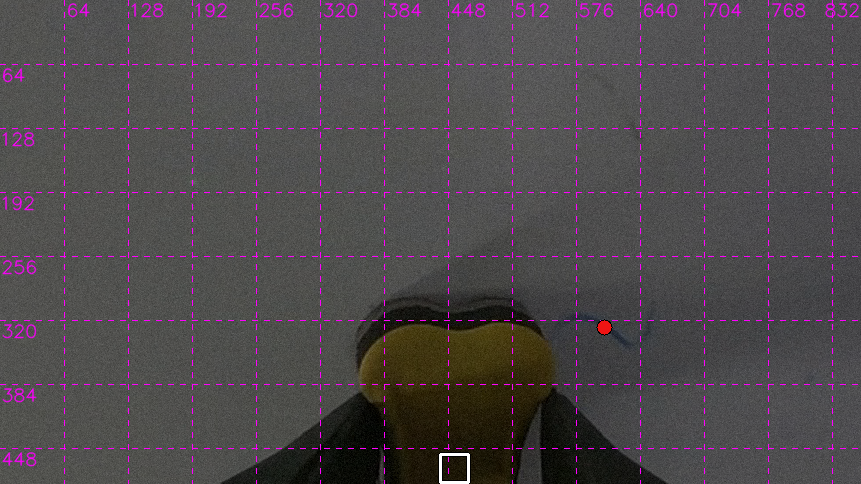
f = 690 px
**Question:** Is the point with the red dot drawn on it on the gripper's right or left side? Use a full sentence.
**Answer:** Horizontally, the point with the red dot drawn on it is offset from the gripper to the right.

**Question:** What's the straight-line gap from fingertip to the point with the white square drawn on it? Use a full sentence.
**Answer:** The distance from the fingertips to the point with the white square drawn on it is 1.5 centimetres.

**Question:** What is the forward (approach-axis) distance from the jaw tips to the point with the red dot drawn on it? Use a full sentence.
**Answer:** Ignoring sideways offset, the point with the red dot drawn on it is ahead of the fingertips along the gripper's pointing direction by 1.8 centimetres.

